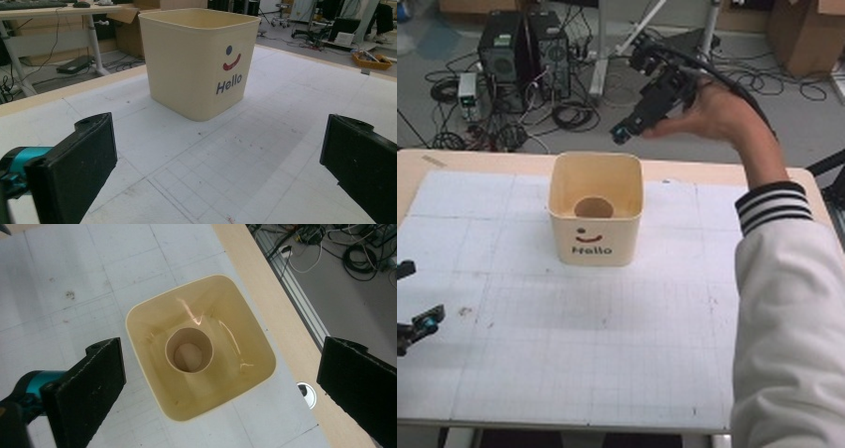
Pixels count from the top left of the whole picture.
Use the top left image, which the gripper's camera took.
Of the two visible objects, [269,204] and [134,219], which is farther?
[269,204]

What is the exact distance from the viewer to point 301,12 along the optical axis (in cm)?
339.0

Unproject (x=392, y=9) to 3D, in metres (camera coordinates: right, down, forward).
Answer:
(2.527, -1.339, 2.805)

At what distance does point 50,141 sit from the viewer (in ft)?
0.974

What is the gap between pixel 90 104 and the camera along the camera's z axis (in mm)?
387

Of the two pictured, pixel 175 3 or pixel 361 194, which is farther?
pixel 175 3

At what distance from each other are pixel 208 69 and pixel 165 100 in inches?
4.54

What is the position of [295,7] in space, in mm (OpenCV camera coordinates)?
(1545, -1672, 3414)

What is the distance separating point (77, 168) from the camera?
0.063 meters

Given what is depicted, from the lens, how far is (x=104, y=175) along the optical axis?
79 millimetres

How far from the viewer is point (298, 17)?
3.447 m

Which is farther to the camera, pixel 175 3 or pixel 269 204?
pixel 175 3

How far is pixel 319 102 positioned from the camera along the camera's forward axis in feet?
1.466

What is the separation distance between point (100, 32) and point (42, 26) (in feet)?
2.019

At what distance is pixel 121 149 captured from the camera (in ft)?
0.959

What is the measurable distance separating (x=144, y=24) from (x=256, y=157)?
0.861ft

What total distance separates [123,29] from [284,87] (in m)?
2.222

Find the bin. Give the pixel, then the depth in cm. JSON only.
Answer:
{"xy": [184, 66], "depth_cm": 31.6}
